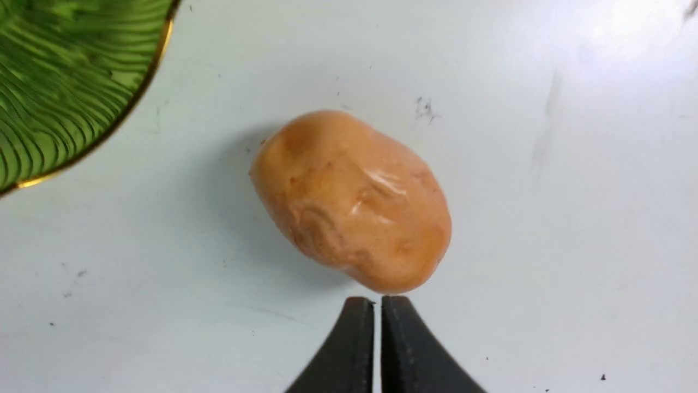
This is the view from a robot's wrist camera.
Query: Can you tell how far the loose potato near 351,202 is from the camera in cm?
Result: 21 cm.
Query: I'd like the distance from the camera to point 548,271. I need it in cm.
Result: 29 cm.
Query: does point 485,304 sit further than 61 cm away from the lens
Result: No.
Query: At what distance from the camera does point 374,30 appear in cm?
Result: 26 cm.
